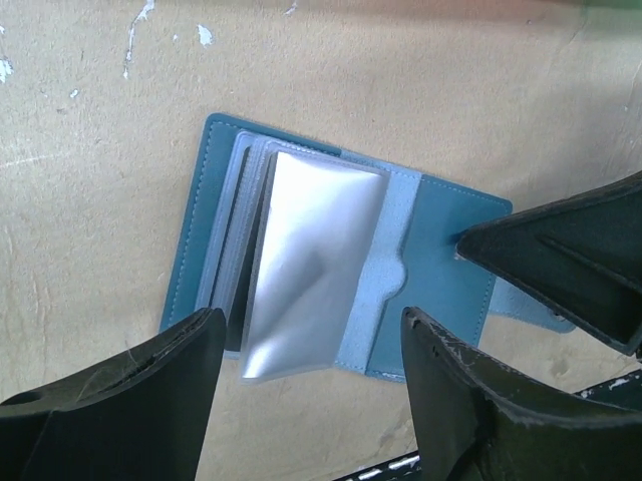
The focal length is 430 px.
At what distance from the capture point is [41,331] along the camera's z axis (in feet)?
0.585

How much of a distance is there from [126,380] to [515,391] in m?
0.072

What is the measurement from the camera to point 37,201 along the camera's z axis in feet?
0.548

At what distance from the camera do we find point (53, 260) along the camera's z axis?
17.3 cm

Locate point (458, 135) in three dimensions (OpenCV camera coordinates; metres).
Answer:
(0.067, -0.051, 0.209)

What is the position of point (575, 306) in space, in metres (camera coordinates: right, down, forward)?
(0.104, 0.027, 0.172)

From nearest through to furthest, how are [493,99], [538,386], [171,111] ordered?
[538,386], [171,111], [493,99]

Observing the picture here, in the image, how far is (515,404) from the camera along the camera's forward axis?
6.7cm

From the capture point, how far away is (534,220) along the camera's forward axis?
0.179 meters

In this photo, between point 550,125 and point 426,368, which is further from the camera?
point 550,125

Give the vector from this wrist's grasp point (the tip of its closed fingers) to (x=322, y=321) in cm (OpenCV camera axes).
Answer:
(0.4, 1.1, 5.3)

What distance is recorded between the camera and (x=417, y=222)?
0.213 metres

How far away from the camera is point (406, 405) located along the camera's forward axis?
240 millimetres

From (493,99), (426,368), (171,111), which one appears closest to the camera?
(426,368)

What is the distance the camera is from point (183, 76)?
0.171 meters

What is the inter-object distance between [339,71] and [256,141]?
4.7cm

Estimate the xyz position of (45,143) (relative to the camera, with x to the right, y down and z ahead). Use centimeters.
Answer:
(-10.3, -3.6, 16.3)

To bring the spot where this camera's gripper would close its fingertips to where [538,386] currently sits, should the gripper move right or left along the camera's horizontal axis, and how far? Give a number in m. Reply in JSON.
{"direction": "right", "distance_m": 0.045}

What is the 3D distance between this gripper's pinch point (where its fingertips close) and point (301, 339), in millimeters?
55

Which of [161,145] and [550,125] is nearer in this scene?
[161,145]

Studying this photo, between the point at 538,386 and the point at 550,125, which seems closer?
the point at 538,386

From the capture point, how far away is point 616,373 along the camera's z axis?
28.2cm

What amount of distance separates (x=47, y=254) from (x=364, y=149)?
139 mm

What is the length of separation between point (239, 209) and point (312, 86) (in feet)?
0.201

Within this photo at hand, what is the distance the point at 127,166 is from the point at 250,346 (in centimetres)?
8.9

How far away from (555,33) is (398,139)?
98 mm

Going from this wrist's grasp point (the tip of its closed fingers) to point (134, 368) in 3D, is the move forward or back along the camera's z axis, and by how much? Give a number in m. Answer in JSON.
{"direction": "back", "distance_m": 0.058}
